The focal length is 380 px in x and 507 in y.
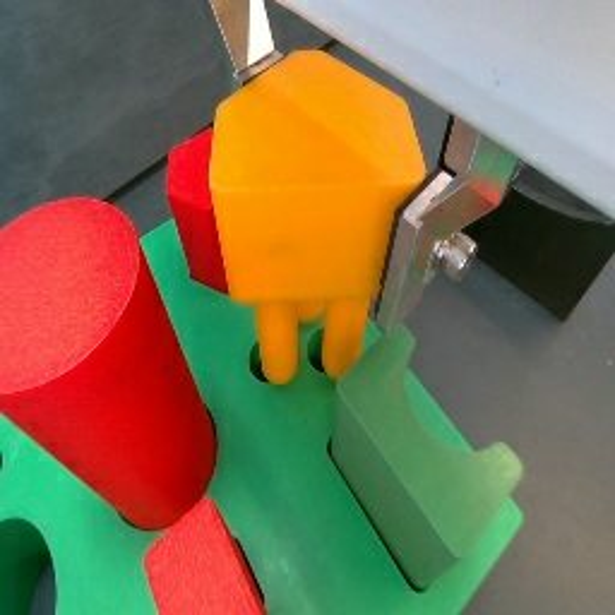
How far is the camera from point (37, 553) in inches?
7.71

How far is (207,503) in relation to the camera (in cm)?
12.2

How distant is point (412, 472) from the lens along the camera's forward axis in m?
0.125

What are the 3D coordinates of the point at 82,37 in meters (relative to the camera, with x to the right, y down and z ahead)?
(-0.184, -0.174, 0.315)

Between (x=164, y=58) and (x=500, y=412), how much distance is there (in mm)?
359

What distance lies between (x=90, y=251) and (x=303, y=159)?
0.213 ft

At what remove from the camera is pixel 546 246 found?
252 millimetres

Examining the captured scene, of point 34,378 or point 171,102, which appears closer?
point 34,378

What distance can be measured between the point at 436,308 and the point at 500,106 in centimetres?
22.6

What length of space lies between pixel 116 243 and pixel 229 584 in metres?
0.081

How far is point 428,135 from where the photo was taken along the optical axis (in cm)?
37.1

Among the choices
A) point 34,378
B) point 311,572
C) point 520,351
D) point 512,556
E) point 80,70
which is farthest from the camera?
point 80,70

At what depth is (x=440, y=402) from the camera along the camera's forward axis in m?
0.244

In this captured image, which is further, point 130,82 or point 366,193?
point 130,82

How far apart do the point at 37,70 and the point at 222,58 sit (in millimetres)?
161

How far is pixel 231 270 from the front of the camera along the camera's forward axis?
129 mm

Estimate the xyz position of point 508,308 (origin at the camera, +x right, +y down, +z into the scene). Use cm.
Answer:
(15.3, -0.1, 27.6)

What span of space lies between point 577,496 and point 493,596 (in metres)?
0.071

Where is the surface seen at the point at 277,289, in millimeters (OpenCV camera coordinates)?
(-8, -6, 135)

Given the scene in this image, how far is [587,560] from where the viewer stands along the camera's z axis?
0.657 ft

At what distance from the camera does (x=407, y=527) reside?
5.30 inches

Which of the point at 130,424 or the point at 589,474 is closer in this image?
the point at 130,424

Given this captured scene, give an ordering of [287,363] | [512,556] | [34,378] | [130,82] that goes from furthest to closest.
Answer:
1. [130,82]
2. [512,556]
3. [287,363]
4. [34,378]
